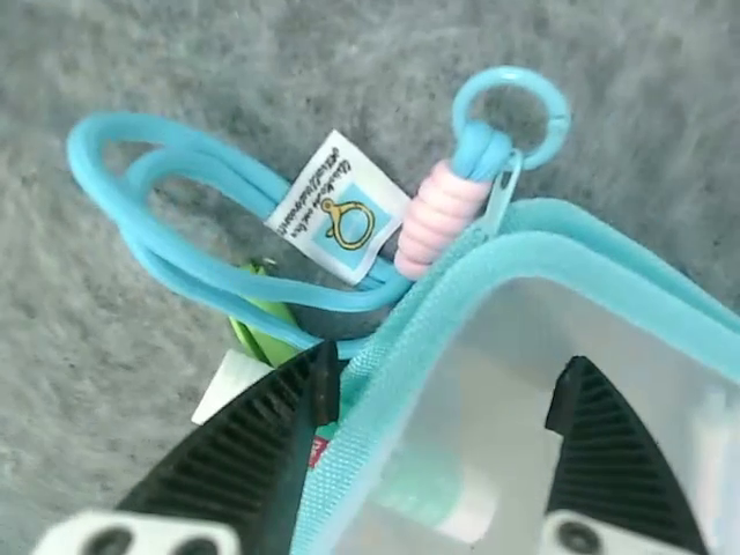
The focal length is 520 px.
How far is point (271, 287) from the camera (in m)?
0.12
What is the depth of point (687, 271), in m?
0.14
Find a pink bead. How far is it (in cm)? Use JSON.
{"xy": [448, 201], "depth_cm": 11.8}
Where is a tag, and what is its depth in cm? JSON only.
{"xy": [342, 207], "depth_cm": 12.8}
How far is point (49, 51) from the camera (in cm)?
11.5
